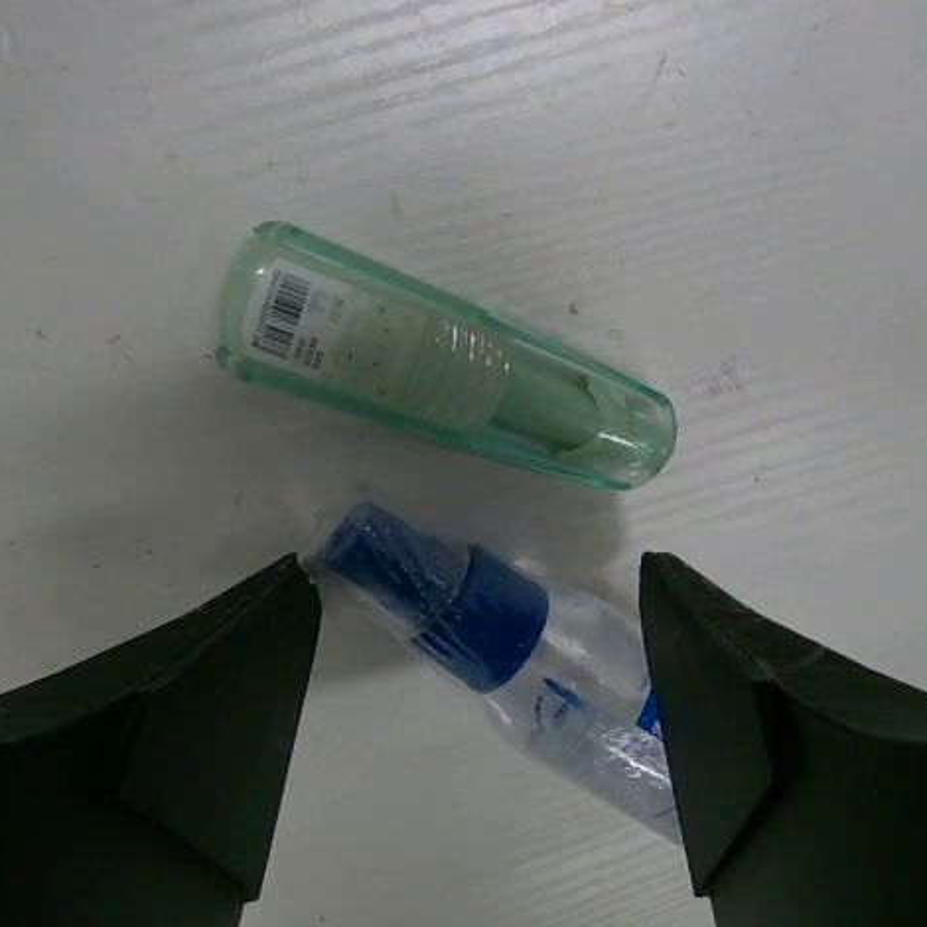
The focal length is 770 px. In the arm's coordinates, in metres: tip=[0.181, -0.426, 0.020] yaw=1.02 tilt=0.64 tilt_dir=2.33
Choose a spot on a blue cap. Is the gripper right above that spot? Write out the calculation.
Blue cap: at (462, 602)
Going straight down, the gripper lands at: (474, 568)
Gap right in the image: about -0.004 m
Gap up in the image: about -0.003 m
Image right, in the arm's axes = (cos(yaw), sin(yaw)) = (cos(1.02), sin(1.02)) = (0.523, 0.852)
Image up, in the arm's axes = (-sin(yaw), cos(yaw)) = (-0.852, 0.523)
Move = gap right * image right + gap up * image up = -0.004 * (0.523, 0.852) + (-0.003) * (-0.852, 0.523) = (0.000, -0.005) m
Goal = tip + move = (0.181, -0.426) + (0.000, -0.005) = (0.181, -0.431) m
Distance to move = sqrt(0.000^2 + (-0.005)^2) = 0.005 m
Lined up (within 0.02 m)? 0.005 < 0.02, so yes
